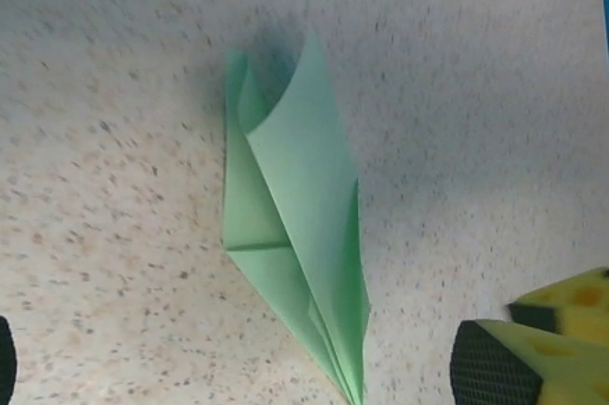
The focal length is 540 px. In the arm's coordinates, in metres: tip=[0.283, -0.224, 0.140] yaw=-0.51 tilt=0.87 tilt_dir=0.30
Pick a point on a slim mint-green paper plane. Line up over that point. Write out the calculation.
Slim mint-green paper plane: at (297, 216)
Where the gripper would land: (4, 270)
Offset right in the image ≈ 0.120 m
Offset up in the image ≈ 0.020 m
Image right, in the arm's axes = (cos(yaw), sin(yaw)) = (cos(-0.51), sin(-0.51)) = (0.873, -0.488)
Image up, in the arm's axes = (-sin(yaw), cos(yaw)) = (0.488, 0.873)
Move = offset right · image right + offset up · image up = 0.120 · (0.873, -0.488) + 0.020 · (0.488, 0.873) = (0.115, -0.041) m
New position = tip + move = (0.283, -0.224) + (0.115, -0.041) = (0.398, -0.265) m
Length of the move = √(0.115² + (-0.041)²) = 0.122 m
Lined up to begin with (within 0.02 m)? 0.122 ≥ 0.02, so no
